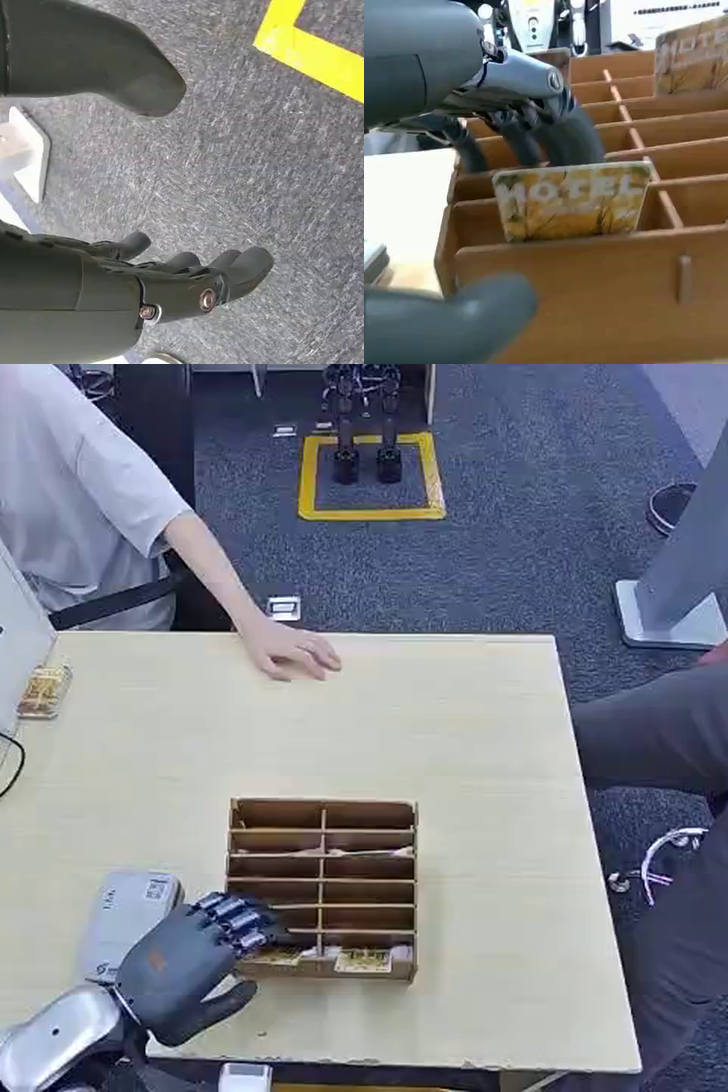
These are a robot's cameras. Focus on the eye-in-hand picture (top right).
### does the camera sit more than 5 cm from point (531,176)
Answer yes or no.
yes

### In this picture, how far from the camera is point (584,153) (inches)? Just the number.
5.5

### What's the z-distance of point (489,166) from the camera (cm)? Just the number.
19.5

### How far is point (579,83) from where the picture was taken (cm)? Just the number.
23.5

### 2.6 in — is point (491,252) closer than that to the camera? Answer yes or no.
no

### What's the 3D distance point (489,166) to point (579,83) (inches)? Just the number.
3.6

